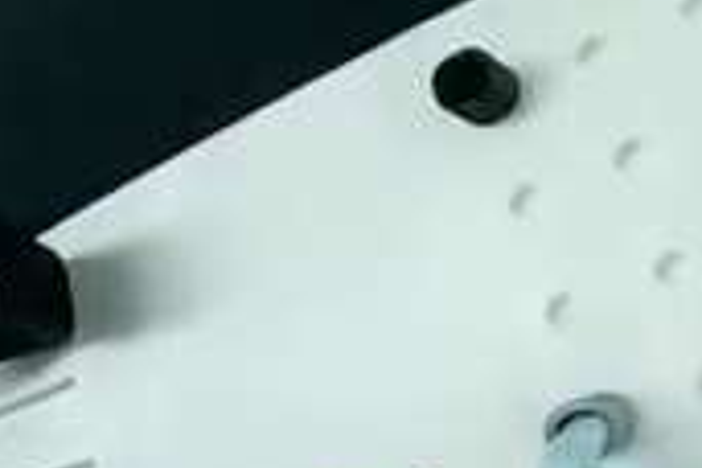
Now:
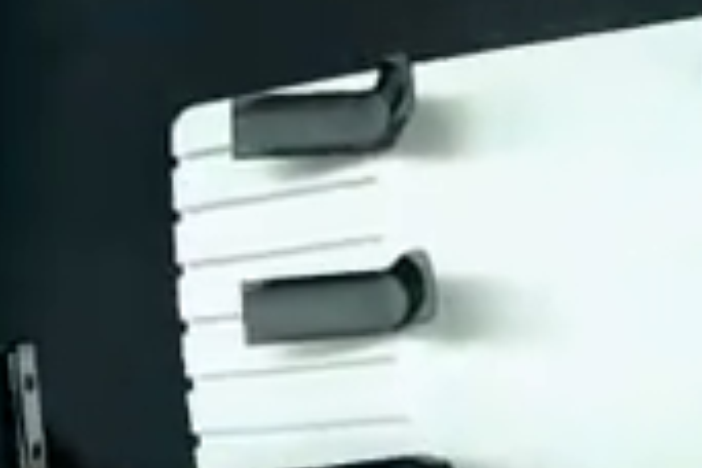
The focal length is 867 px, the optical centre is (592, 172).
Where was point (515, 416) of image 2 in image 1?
out of view
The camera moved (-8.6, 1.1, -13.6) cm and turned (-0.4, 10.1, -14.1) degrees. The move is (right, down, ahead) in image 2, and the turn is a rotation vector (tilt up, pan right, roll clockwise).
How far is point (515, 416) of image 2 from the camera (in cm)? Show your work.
In image 1: out of view, so can't triangulate
Estimated depth ≈ 26.7 cm
